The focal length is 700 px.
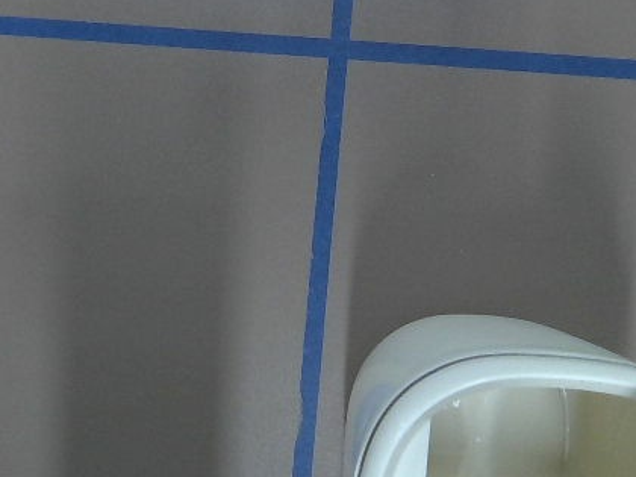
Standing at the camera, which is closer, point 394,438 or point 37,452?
point 394,438

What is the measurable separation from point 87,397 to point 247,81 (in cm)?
19.1

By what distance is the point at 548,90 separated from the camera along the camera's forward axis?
36.8cm

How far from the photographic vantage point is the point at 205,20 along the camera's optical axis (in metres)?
0.36

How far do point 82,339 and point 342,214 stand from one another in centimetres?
15.6

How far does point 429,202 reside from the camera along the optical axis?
0.37 meters

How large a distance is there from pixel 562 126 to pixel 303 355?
181 millimetres

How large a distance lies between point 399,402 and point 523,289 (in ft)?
0.52

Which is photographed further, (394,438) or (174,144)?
(174,144)

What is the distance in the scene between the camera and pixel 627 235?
373 mm

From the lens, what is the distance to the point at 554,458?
1.227 feet

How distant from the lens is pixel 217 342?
14.76 inches

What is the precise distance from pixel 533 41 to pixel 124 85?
217mm

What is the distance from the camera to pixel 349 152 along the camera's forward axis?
1.212ft

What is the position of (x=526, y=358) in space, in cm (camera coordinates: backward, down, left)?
(-24.0, 4.0, -7.0)

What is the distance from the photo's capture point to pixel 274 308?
14.72 inches

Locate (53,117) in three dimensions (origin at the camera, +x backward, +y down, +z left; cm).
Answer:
(-36.7, -6.5, 14.2)

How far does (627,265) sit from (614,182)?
0.144 ft

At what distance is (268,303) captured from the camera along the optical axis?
0.37 m

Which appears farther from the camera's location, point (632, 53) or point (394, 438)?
point (632, 53)

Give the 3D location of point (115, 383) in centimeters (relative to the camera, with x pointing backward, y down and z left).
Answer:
(-37.6, 7.9, 10.9)
